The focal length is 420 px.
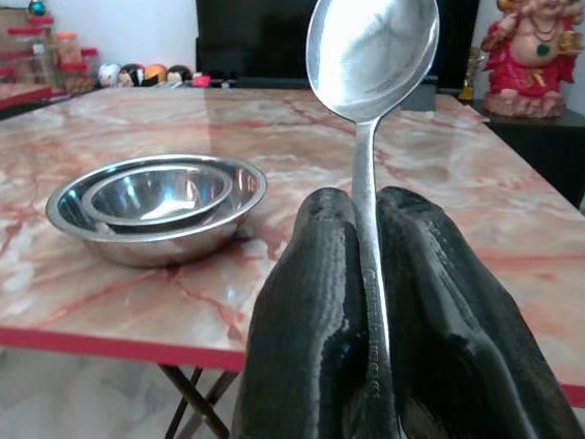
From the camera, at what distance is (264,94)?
3.217ft

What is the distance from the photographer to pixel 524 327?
61mm

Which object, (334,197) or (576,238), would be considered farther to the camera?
(576,238)

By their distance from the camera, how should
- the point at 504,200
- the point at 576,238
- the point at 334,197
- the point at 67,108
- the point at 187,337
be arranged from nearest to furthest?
the point at 334,197
the point at 187,337
the point at 576,238
the point at 504,200
the point at 67,108

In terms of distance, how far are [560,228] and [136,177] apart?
15.69 inches

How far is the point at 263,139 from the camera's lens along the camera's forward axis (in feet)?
2.126

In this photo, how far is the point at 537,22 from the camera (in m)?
1.454

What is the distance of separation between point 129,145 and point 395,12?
1.873 ft

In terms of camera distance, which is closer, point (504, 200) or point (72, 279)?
point (72, 279)

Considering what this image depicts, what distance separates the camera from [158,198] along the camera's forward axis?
382mm

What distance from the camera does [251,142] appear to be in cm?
63.0

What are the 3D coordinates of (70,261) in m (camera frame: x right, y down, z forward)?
(-0.176, 0.033, 0.334)

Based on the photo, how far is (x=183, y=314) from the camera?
10.89 inches

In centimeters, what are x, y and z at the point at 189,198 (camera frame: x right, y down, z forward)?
(-9.2, -1.9, 37.9)

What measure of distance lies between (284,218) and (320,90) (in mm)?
266

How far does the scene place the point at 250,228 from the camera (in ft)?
1.238

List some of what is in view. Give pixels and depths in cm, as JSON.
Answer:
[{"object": "upright spoon", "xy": [373, 41], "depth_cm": 12.5}]

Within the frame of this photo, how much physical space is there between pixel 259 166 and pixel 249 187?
0.569ft
